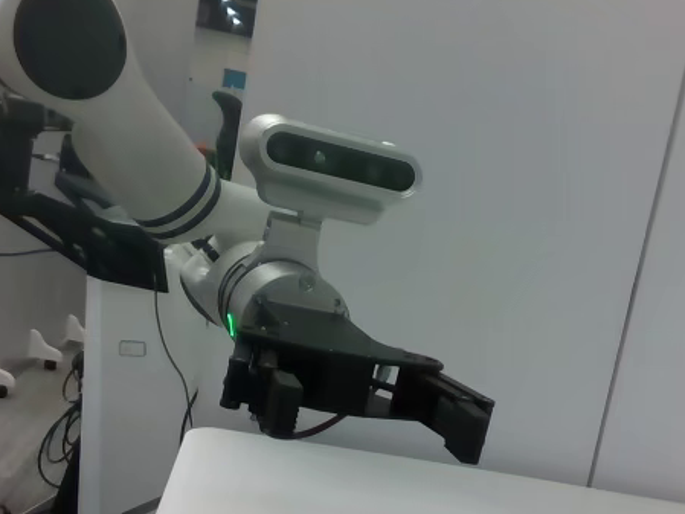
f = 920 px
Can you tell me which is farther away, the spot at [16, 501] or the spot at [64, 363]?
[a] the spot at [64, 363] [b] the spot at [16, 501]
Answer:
a
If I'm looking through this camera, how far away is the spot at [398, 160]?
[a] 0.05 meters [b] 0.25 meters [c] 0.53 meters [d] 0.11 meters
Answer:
c
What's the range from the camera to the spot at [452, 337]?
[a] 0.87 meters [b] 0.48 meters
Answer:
a
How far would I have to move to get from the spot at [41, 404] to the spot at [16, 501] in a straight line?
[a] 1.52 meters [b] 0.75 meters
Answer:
b
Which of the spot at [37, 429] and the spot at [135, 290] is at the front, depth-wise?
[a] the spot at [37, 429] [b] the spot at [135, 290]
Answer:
b
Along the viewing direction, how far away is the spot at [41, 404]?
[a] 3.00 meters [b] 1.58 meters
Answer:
a
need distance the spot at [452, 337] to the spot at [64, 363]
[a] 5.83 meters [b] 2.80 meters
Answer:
b
